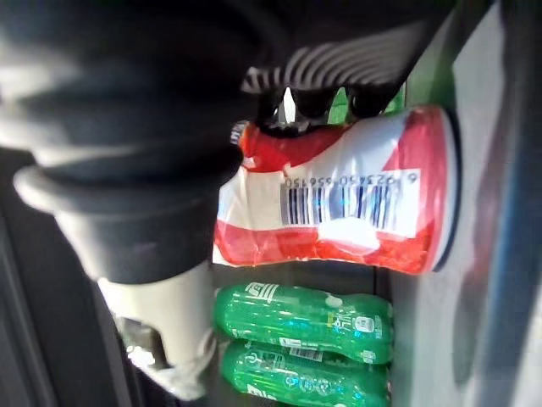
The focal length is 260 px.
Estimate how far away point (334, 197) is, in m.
0.089
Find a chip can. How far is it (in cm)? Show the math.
Location: (340, 204)
Opposite edges: (334, 260), (340, 126)
Size in pixels = √((340 - 334)² + (260 - 126)²) = 134 px
True size ≈ 4.9 cm
Depth = focal length · true size / size in pixels = 260 · 4.9 / 134 = 9.5 cm
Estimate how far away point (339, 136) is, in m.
0.091
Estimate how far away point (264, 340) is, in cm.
24.8
